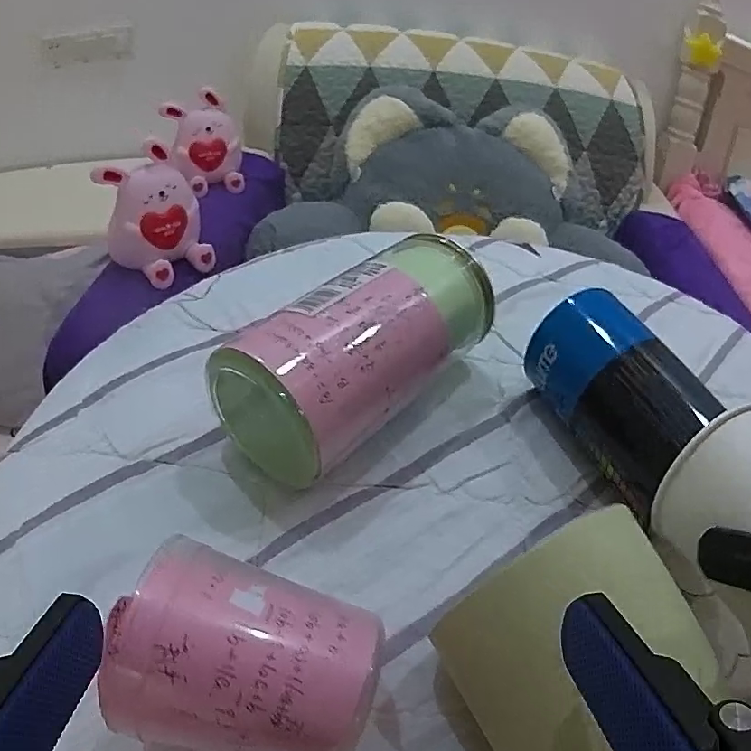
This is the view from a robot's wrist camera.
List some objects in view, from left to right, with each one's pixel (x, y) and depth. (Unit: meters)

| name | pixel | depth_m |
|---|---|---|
| purple cushion | [117, 295] | 0.568 |
| pink bunny toy | [154, 222] | 0.560 |
| pink bunny toy | [207, 145] | 0.714 |
| white bed headboard | [262, 101] | 0.846 |
| gray plush toy | [407, 163] | 0.757 |
| black and blue can | [624, 396] | 0.212 |

